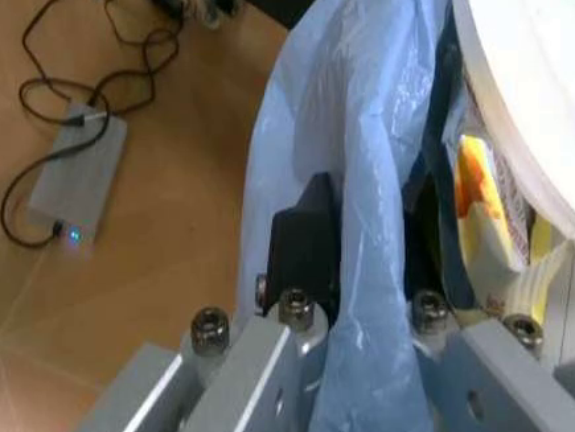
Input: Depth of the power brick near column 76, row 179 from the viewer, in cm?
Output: 97.5
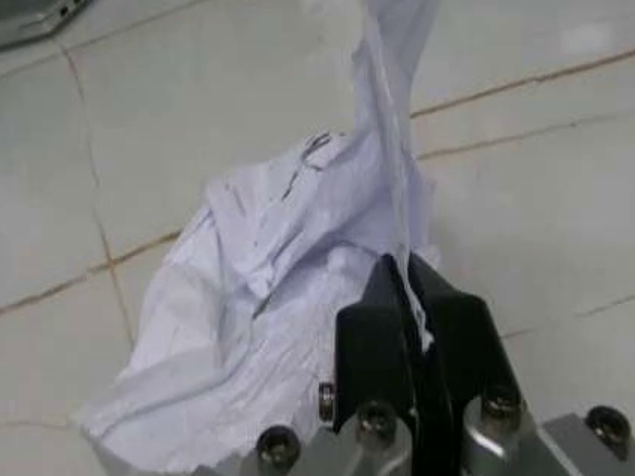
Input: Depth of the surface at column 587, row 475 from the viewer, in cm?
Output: 6.8
